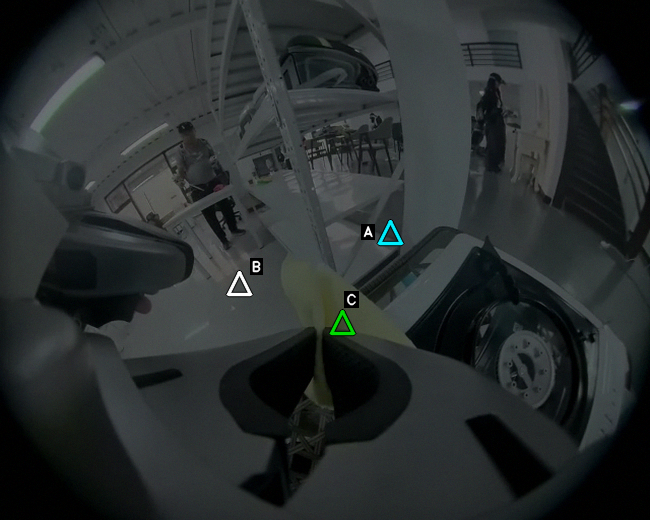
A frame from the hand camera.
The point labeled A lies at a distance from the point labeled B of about 1391 millimetres.
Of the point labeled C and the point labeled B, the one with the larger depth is the point labeled B.
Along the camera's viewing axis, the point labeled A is 1043 millimetres out.
